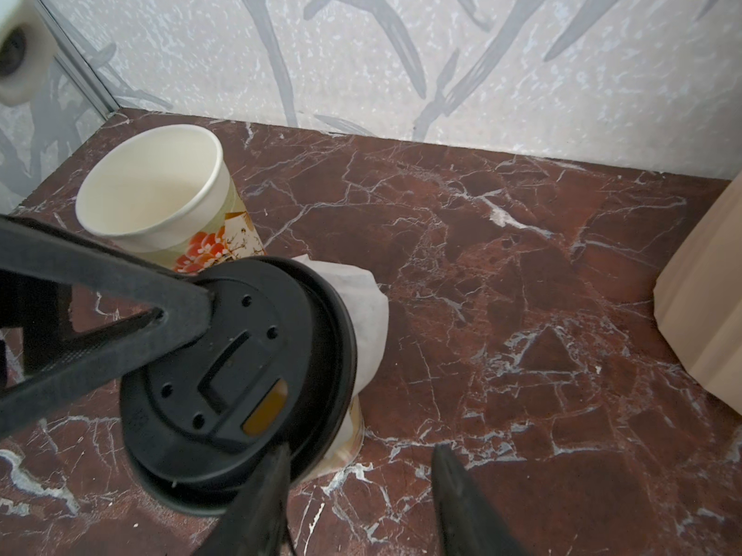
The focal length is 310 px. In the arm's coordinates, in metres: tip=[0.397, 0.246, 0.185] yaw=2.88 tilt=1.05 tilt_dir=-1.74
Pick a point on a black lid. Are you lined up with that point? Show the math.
Black lid: pixel (235, 381)
Where the gripper would land if lowered vertically: (391, 483)
Error right in the picture: about -0.041 m
Error up in the picture: about 0.021 m
Picture right, in the arm's axes = (cos(yaw), sin(yaw)) = (cos(2.88), sin(2.88)) = (-0.966, 0.259)
Picture up, in the arm's axes = (-sin(yaw), cos(yaw)) = (-0.259, -0.966)
Move = error right * picture right + error up * picture up = -0.041 * (-0.966, 0.259) + 0.021 * (-0.259, -0.966) = (0.034, -0.031) m
New position = tip + move = (0.397, 0.246) + (0.034, -0.031) = (0.431, 0.215) m
Length of the move = sqrt(0.034^2 + (-0.031)^2) = 0.046 m
Lined up (within 0.02 m)? 0.046 >= 0.02, so no
